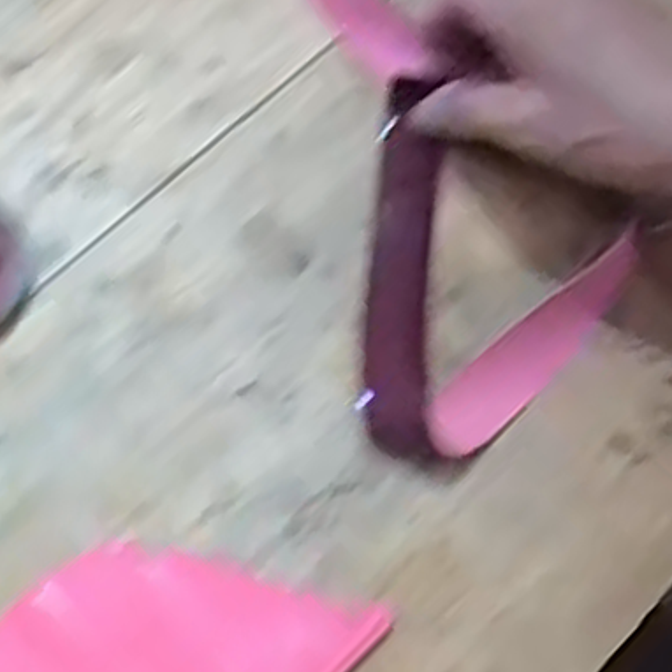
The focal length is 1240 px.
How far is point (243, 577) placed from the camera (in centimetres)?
41.9

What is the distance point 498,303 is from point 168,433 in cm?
13.4

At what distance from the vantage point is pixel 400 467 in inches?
17.34

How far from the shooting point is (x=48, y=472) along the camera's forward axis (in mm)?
423

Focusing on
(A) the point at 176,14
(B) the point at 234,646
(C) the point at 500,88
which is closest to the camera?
(B) the point at 234,646

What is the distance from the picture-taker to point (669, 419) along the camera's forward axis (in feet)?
1.489

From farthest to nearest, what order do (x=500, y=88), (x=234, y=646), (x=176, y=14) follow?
(x=176, y=14) > (x=500, y=88) > (x=234, y=646)

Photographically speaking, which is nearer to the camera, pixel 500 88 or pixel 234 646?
pixel 234 646

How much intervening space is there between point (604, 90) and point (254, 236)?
14.3 cm

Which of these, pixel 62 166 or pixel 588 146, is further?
pixel 62 166

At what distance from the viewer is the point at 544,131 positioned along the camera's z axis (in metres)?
0.435

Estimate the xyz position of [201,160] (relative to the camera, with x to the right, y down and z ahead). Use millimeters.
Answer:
(-53, -68, 486)

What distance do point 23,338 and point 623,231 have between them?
23.1 centimetres

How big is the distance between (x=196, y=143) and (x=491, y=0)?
0.420 feet

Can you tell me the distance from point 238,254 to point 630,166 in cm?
14.9

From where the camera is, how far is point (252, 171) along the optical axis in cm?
49.0

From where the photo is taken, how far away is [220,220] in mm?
481

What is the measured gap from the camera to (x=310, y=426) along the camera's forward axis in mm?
443

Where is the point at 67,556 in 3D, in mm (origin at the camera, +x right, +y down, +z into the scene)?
(-91, 75, 416)

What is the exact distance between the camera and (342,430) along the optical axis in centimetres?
44.5

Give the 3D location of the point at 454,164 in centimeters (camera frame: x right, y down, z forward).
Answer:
(4.7, -6.8, 49.1)

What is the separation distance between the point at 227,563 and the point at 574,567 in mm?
119

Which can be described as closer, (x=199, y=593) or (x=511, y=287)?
(x=199, y=593)
